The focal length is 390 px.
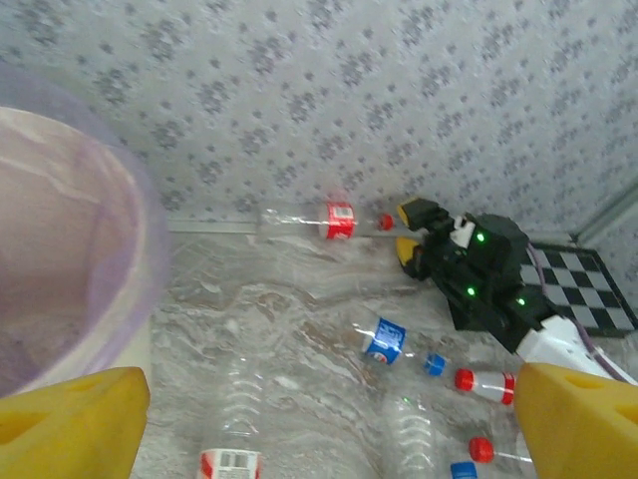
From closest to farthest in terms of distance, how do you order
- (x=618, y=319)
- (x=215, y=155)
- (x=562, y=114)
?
(x=215, y=155) → (x=562, y=114) → (x=618, y=319)

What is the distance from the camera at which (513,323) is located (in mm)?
492

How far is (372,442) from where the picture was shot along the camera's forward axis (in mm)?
506

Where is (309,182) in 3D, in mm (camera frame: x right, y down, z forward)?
(-24, -96, 648)

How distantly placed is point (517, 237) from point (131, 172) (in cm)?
44.3

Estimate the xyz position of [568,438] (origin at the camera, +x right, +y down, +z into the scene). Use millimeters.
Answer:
(47, 38, 74)

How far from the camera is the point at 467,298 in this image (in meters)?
0.548

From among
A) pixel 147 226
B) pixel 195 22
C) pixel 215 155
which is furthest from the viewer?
pixel 215 155

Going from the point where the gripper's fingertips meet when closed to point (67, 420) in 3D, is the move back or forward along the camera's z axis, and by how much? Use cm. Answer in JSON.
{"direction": "back", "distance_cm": 2.7}

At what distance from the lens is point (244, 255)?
0.637 m

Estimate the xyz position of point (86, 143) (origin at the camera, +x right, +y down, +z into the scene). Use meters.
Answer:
(-0.189, -0.077, 0.307)

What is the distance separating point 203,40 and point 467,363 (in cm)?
58.1

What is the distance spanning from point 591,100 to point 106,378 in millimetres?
744

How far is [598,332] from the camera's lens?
2.235ft

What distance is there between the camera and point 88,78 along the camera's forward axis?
17.80 inches

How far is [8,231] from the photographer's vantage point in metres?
0.365

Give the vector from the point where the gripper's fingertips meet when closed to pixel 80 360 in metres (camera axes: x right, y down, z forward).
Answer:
(-0.133, 0.030, 0.117)

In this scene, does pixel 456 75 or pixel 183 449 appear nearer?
pixel 183 449

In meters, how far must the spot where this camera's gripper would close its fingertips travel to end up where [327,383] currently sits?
0.477

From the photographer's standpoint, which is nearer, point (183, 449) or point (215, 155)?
point (183, 449)

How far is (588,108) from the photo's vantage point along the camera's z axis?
61.9 cm

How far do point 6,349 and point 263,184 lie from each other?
400 mm

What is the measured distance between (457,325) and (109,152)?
0.561 metres

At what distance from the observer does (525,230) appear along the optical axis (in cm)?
87.2

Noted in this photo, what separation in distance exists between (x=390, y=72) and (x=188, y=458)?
0.535 meters

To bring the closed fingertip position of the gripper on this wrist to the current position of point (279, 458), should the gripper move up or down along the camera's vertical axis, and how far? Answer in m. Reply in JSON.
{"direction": "down", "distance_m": 0.229}

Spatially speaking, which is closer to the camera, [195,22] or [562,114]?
[195,22]
